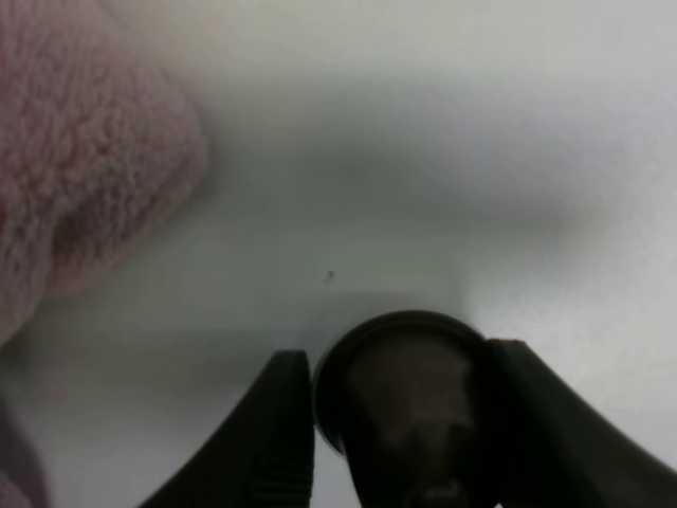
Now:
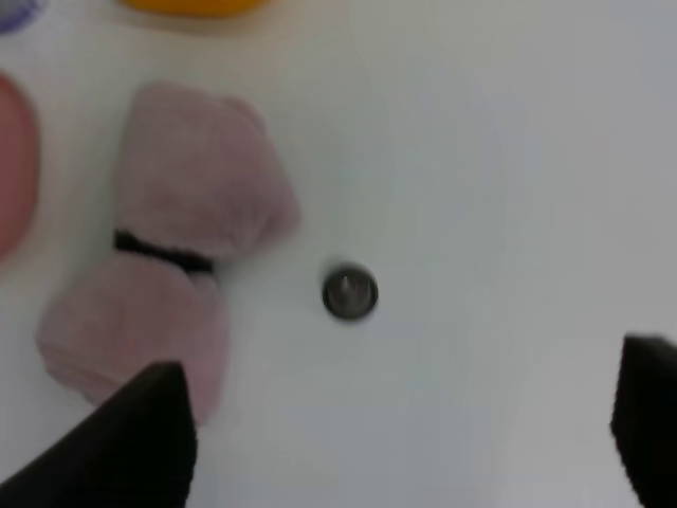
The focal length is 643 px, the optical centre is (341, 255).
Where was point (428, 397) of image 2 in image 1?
out of view
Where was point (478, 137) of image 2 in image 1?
out of view
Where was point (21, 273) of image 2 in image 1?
out of view
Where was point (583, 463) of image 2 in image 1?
out of view
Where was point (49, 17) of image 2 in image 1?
out of view
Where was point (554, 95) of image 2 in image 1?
out of view
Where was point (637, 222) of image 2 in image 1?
out of view
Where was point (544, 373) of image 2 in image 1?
out of view
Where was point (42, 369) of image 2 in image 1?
out of view
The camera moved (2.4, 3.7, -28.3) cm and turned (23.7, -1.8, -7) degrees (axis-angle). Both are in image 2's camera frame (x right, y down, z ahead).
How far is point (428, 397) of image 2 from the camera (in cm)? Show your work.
In image 1: out of view, so can't triangulate
Depth by eye ≈ 39.4 cm
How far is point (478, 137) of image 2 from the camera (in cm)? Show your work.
In image 1: out of view, so can't triangulate
Depth by eye ≈ 42.9 cm
